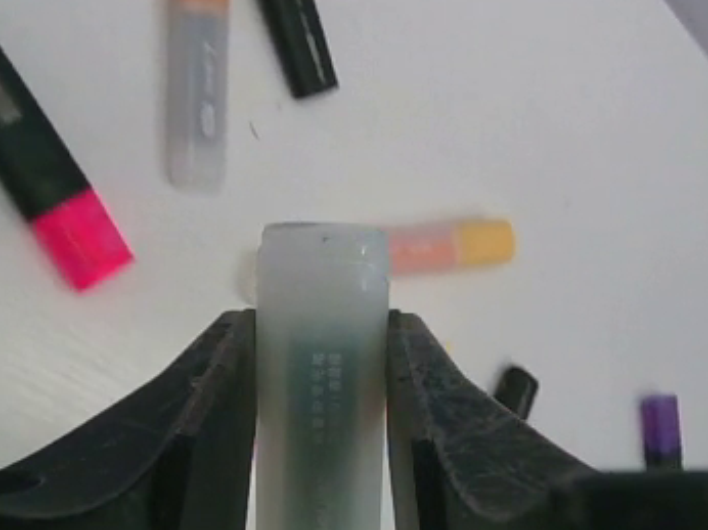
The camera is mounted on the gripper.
The depth gap between the surface at 295,494 and the farther surface at 498,140 is 308 millimetres.
The depth gap between the surface at 406,355 and the farther surface at 631,48 is 415 millimetres.
The depth gap between the surface at 248,453 and the farther surface at 230,305 is 221 millimetres.
The depth of the surface at 144,21 is 329 millimetres.
